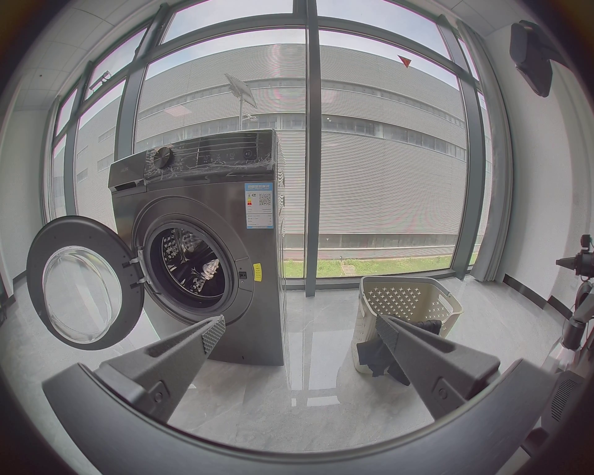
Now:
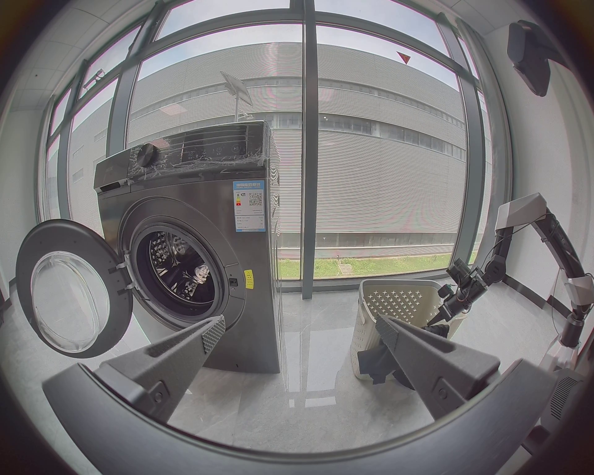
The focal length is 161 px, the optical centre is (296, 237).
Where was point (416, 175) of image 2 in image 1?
[417, 176]
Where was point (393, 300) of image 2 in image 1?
[392, 297]
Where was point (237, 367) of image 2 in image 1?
[242, 359]
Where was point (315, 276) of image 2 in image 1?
[318, 276]
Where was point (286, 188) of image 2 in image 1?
[290, 189]
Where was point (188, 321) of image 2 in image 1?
[197, 314]
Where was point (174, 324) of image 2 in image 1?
[184, 317]
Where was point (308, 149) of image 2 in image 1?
[312, 150]
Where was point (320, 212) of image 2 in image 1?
[323, 213]
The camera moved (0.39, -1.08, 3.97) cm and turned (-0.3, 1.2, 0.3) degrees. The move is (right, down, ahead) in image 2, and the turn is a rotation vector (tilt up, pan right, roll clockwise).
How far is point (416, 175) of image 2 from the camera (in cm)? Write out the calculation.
In image 1: (417, 176)
Lens distortion: too large to triangulate
Depth by eye ≈ 96.4 cm
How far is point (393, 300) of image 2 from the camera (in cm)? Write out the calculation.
In image 1: (392, 297)
Lens distortion: too large to triangulate
Depth by eye ≈ 62.1 cm
